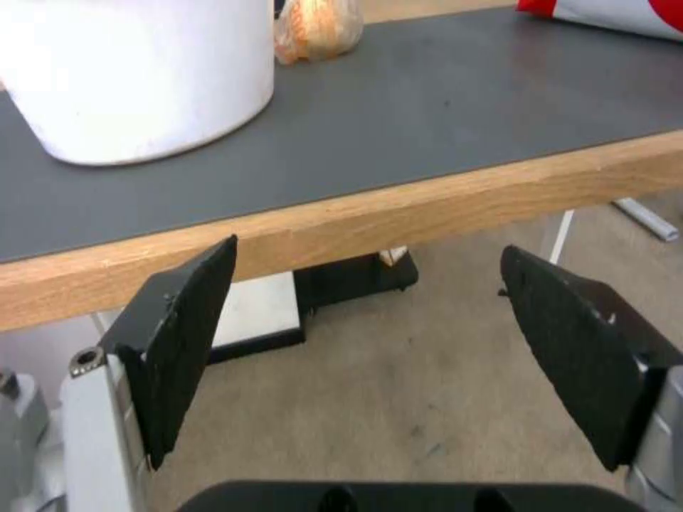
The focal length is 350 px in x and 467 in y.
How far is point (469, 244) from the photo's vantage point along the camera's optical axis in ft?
4.644

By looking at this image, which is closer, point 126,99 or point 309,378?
point 126,99

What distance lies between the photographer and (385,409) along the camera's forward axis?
3.171 feet

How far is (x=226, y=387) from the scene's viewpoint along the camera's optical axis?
106.4cm

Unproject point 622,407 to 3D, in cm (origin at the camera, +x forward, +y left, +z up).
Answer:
(7.4, -6.0, -2.4)

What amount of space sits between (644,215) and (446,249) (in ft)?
2.726

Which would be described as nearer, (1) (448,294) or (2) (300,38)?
(2) (300,38)

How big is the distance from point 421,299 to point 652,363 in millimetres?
1181

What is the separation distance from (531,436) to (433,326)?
359 millimetres

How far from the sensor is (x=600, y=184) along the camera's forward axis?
22.1 cm

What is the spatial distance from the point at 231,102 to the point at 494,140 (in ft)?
0.624

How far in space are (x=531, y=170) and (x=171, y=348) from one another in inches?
8.34

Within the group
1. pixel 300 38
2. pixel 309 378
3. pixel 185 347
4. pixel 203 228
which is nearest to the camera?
pixel 185 347

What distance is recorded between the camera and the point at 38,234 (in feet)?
0.661

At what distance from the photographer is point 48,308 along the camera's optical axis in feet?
0.622

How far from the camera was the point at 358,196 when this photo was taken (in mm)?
207

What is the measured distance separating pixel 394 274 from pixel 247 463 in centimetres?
66.6

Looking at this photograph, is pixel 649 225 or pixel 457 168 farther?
pixel 649 225

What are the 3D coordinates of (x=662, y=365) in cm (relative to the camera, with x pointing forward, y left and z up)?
(6.9, -6.4, -1.6)

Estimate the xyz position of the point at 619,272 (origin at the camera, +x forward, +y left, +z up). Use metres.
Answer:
(1.259, -1.007, -0.035)

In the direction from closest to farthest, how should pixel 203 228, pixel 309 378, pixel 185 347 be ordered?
pixel 185 347
pixel 203 228
pixel 309 378

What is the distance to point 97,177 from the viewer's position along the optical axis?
0.791ft

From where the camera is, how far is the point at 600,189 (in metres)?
0.223
